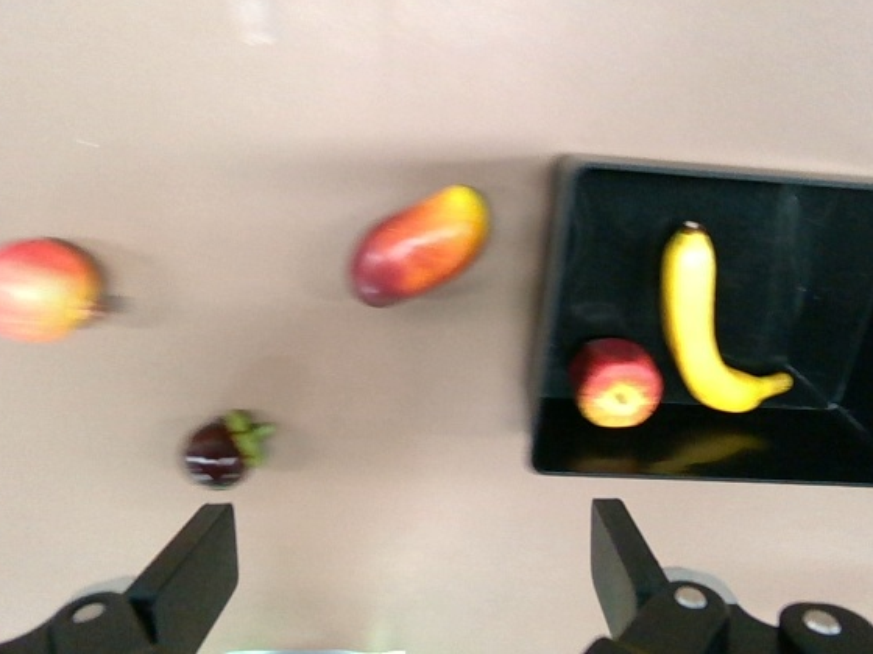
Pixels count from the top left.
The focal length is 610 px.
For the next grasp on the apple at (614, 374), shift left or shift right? Right.
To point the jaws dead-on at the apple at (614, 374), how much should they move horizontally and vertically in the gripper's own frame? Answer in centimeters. 13.6 centimetres to the right, 3.4 centimetres down.
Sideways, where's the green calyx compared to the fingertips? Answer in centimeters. 17.3 centimetres to the left.
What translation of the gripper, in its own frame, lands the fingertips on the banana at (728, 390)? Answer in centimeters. 24.2 centimetres to the right, 5.6 centimetres down, 34.5 centimetres forward.
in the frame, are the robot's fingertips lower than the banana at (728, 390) Yes.
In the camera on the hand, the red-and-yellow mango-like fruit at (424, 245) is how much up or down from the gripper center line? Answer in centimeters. 6.8 centimetres up.
